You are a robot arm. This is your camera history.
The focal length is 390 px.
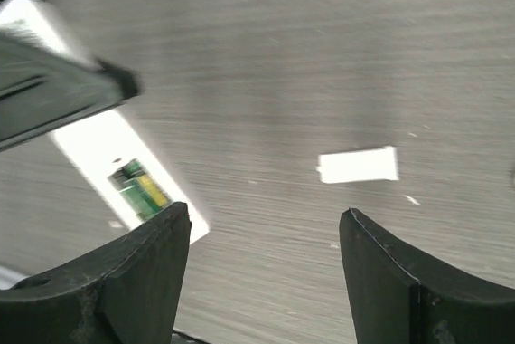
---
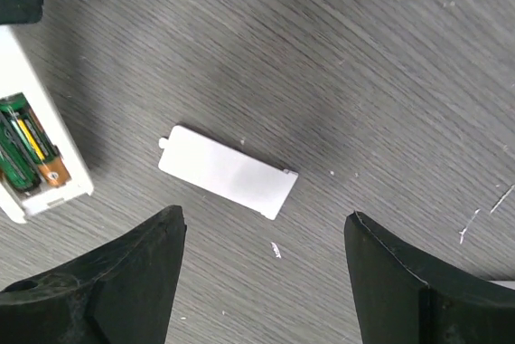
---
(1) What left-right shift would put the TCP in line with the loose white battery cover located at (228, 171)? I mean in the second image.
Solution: Left 17 millimetres.
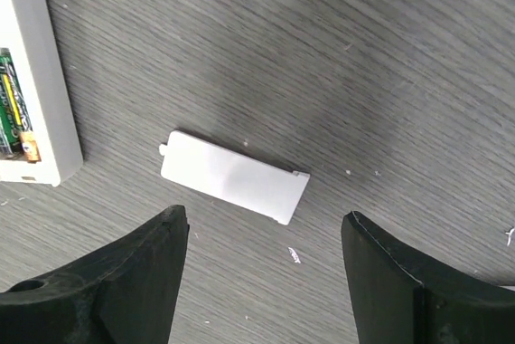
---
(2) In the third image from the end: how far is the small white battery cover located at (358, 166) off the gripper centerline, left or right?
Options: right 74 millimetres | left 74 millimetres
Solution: right 74 millimetres
